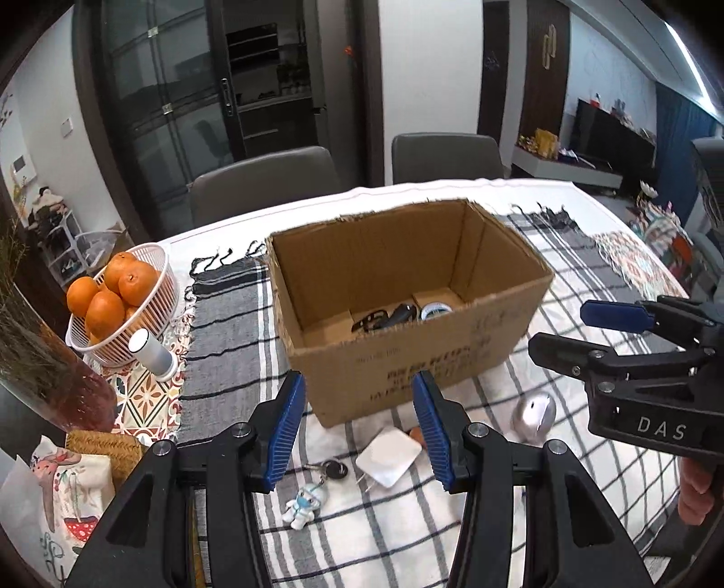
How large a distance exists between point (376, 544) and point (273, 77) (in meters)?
3.794

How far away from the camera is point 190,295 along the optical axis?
422mm

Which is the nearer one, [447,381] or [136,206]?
[447,381]

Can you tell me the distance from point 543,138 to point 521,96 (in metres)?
0.489

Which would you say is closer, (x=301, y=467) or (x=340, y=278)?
(x=301, y=467)

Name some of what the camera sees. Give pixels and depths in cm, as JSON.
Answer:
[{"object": "little figurine keychain", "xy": [304, 500], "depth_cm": 20.5}, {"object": "white cylinder", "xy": [151, 352], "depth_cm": 28.3}, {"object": "smooth silver mouse", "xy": [534, 412], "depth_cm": 23.9}, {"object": "dark key fob", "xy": [336, 471], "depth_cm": 23.9}, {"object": "open box", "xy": [407, 343], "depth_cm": 18.5}, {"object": "white square charger", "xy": [388, 461], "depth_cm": 23.1}]

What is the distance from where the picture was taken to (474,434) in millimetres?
70

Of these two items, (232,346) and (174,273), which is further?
(174,273)

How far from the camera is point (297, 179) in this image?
1.948ft

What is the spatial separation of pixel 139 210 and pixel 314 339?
168.1cm

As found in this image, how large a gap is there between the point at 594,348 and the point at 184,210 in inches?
71.22

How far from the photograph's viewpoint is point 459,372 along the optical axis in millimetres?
268

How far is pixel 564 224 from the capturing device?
1.674 feet

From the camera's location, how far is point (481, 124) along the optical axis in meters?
2.504

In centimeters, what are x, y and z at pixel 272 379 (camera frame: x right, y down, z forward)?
(-10.4, 8.6, 31.5)

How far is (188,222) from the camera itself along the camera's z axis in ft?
4.658

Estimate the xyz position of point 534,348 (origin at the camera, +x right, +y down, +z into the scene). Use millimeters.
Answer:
(94, 22, 126)

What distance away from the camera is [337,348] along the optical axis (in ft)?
0.543
